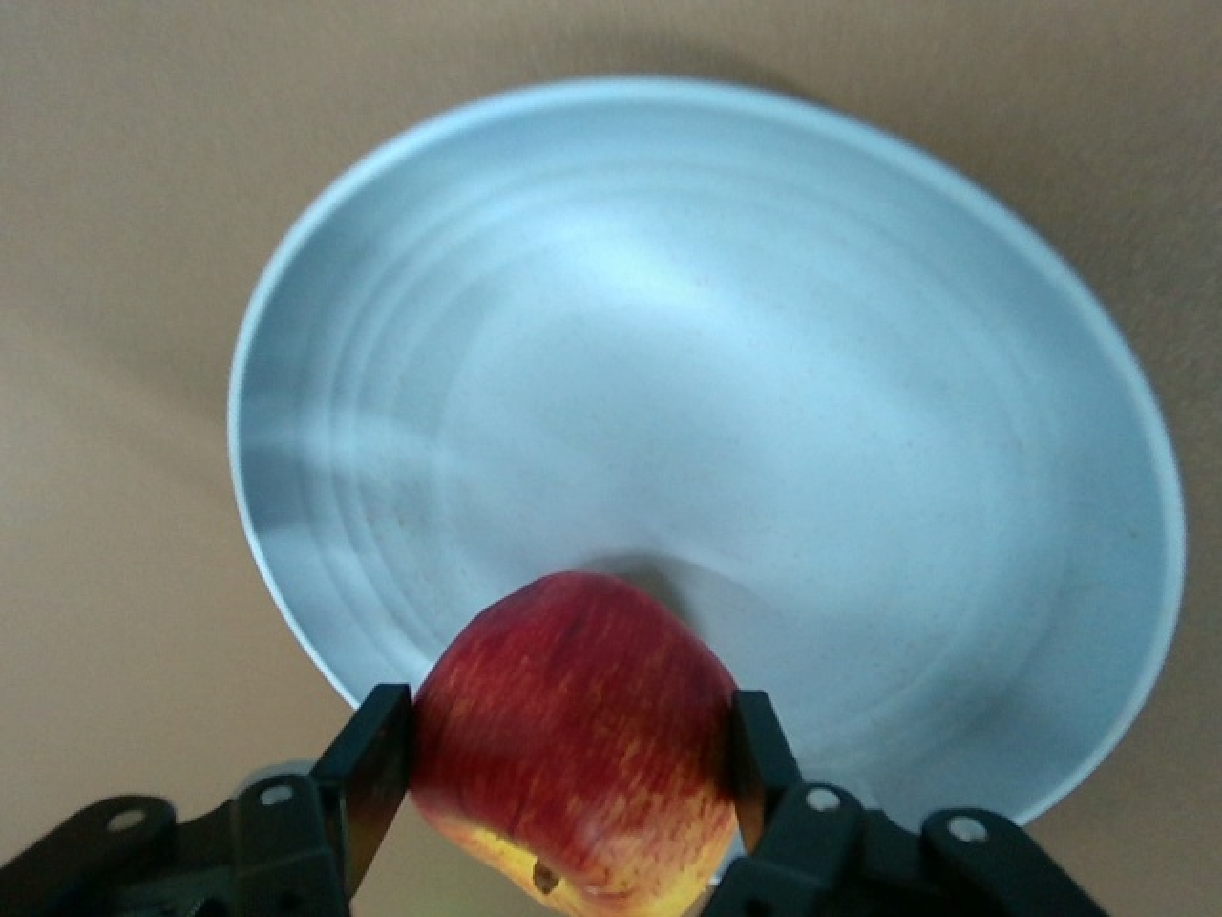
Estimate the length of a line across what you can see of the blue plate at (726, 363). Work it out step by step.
Physical size ≈ 17.8 cm
Edges: (241, 329), (1185, 536)
Apparent size = √((1185 − 241)² + (536 − 329)²) = 966 px
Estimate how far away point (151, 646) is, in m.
0.270
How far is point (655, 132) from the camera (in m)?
0.125
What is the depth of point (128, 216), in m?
0.182
